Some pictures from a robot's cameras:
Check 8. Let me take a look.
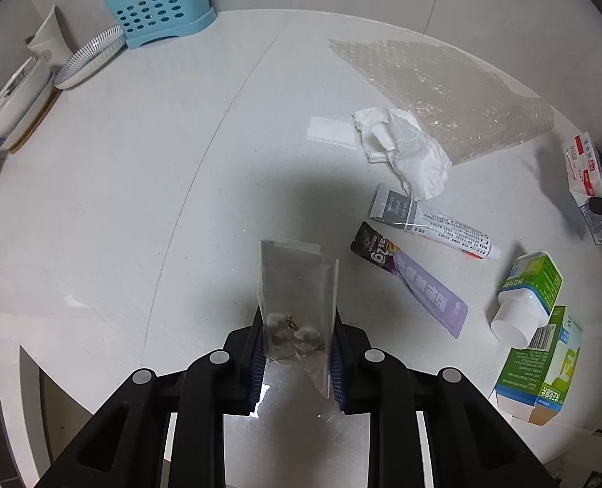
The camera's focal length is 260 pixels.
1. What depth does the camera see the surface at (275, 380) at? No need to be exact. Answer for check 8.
146 mm.
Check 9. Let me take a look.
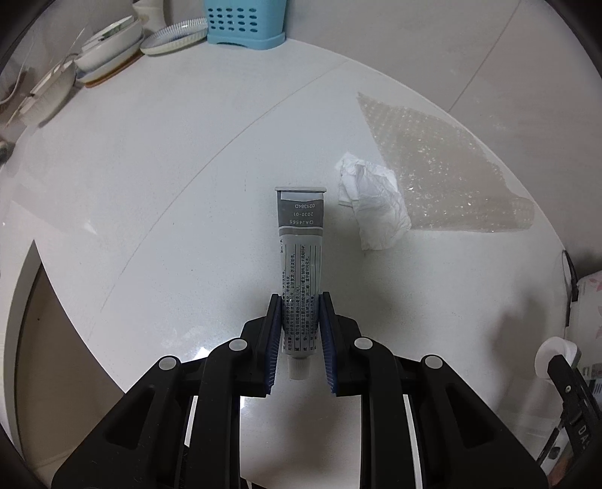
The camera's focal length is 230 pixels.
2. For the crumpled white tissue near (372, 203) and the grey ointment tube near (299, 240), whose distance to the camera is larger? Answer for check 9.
The crumpled white tissue.
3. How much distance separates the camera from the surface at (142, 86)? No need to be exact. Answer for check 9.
250 mm.
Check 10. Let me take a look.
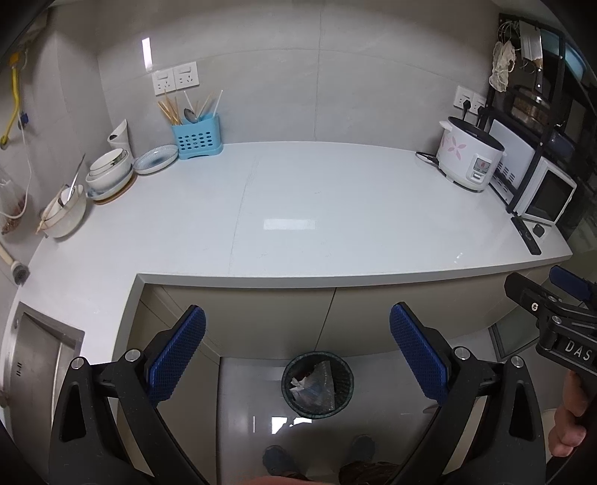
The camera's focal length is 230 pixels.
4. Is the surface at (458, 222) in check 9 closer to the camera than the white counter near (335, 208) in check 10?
Yes.
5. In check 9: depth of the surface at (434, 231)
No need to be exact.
207 mm.
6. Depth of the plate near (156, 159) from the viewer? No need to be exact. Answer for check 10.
685 mm.
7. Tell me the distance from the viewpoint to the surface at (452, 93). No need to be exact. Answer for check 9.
244 mm.
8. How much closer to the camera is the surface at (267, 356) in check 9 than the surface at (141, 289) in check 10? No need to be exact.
326 mm.
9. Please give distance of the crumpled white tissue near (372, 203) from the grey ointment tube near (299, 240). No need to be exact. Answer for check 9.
87 mm.
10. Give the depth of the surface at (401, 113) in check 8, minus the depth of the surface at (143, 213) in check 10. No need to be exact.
-312 mm.
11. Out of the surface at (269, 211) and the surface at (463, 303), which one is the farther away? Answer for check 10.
The surface at (463, 303).
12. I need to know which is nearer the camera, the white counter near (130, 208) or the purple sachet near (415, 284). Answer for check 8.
The purple sachet.
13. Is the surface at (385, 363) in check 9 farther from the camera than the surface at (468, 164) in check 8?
No.
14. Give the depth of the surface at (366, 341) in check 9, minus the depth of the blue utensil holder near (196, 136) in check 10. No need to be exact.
-557 mm.
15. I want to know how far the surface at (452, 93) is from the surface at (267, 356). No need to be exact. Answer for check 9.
415 mm.
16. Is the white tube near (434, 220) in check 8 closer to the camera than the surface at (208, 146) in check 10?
Yes.
